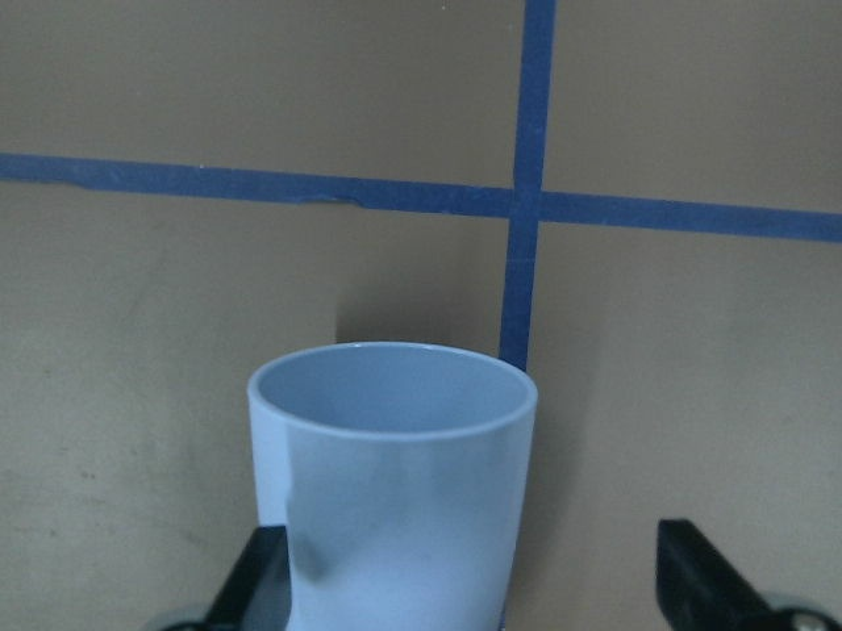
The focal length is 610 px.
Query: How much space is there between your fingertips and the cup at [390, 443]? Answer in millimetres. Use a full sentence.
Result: Measured at the fingertips, my distance to the cup at [390, 443] is 45 mm.
